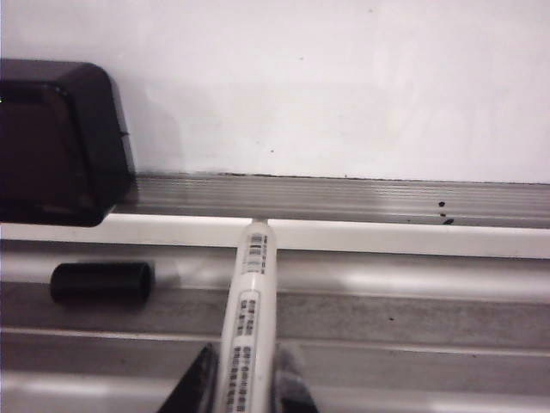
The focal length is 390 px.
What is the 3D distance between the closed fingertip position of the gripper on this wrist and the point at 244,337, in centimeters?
0.6

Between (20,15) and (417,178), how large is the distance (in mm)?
145

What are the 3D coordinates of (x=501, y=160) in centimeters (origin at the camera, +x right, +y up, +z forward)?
(8.0, 1.6, 14.3)

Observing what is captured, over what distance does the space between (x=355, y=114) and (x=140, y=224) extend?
0.094 metres

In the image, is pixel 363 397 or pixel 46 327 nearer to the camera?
pixel 363 397

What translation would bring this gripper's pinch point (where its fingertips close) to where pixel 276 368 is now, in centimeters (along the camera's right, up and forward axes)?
(0.8, 0.1, -0.9)

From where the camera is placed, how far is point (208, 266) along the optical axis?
6.10 inches

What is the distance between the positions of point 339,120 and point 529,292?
98mm

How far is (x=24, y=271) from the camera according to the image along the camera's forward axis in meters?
0.155

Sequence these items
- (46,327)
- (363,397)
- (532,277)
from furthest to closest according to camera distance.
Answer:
(532,277) → (46,327) → (363,397)

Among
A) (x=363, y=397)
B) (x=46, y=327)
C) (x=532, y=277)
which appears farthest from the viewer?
(x=532, y=277)

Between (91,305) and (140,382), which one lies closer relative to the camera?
(140,382)

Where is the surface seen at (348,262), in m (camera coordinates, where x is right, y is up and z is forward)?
(0.028, -0.023, 0.157)

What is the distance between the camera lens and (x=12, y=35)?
127 mm

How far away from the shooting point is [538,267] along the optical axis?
15.7cm

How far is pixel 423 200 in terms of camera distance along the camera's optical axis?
0.490ft

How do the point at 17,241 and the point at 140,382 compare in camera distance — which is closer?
the point at 140,382

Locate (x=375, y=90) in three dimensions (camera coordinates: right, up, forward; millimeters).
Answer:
(32, 38, 131)

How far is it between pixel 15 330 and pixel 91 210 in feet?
0.161

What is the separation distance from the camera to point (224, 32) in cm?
12.4

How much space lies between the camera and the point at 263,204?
15.2 cm

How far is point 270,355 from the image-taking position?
0.327 ft

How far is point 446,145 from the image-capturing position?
14.0cm

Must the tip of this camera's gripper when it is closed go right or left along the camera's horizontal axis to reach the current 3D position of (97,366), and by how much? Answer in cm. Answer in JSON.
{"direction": "left", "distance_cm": 4.6}

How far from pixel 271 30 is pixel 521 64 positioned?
0.264 ft

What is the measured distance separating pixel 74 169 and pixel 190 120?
1.62 inches
